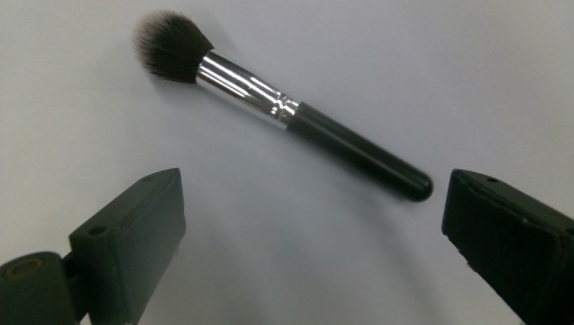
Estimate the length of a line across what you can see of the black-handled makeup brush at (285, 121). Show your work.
Actual span ≈ 15.2 cm
Edge pixels: (139, 25), (379, 183)
Span in pixels = √((379 - 139)² + (183 - 25)²) = 287 px
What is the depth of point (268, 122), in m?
0.157
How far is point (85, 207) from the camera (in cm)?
15.6
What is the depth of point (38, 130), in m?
0.157
